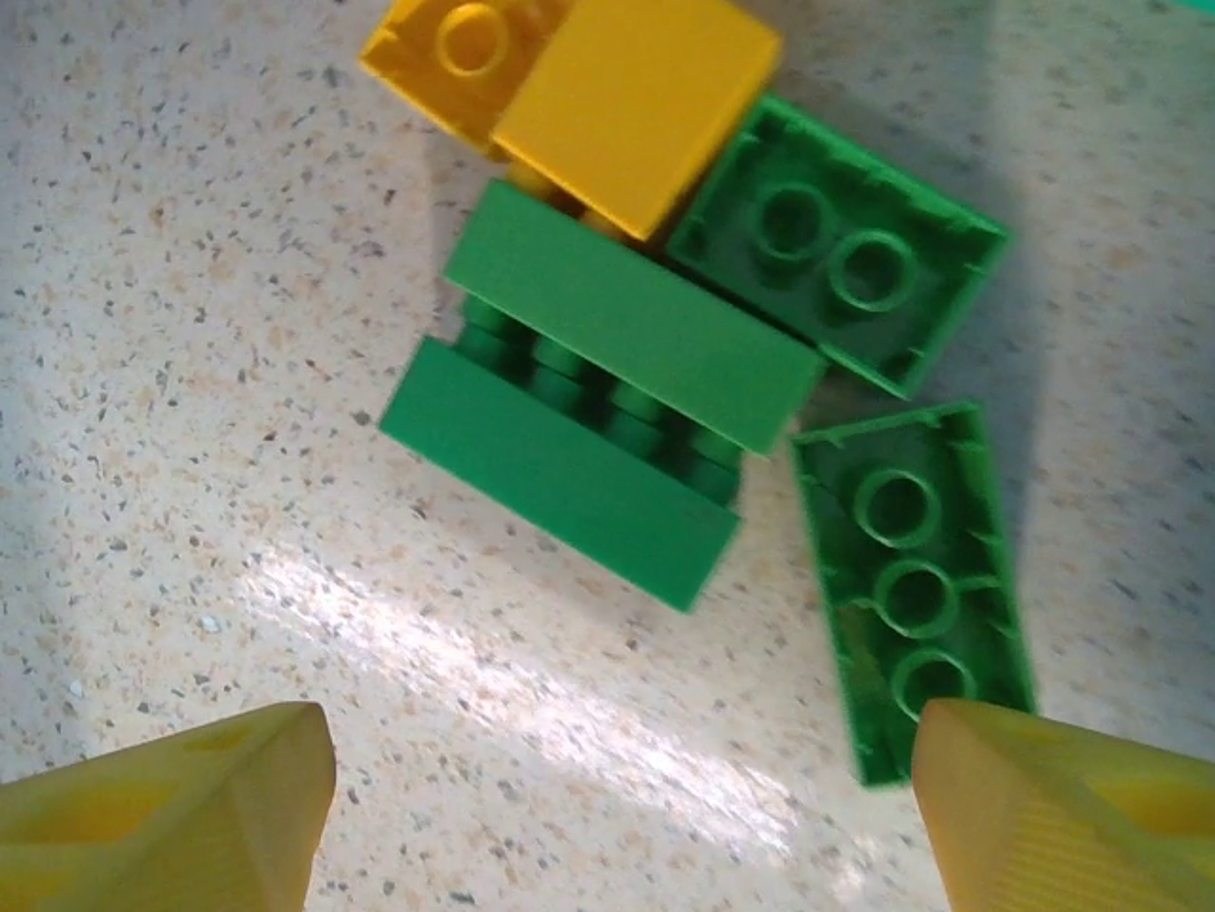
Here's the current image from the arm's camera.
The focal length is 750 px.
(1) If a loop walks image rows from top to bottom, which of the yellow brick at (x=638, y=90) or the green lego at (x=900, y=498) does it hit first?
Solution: the yellow brick
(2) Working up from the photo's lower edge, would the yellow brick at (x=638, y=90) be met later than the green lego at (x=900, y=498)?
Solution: yes
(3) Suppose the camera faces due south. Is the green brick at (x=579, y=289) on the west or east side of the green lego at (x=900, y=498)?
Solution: east
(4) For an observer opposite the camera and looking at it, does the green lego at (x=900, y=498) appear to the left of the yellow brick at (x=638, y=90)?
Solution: yes
